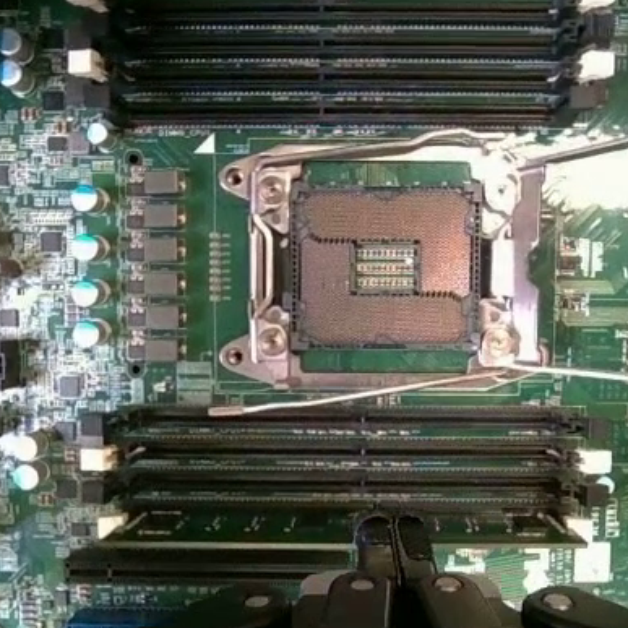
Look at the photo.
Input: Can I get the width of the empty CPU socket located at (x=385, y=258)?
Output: approx. 5.7cm
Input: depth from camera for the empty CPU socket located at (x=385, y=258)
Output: approx. 19.9cm
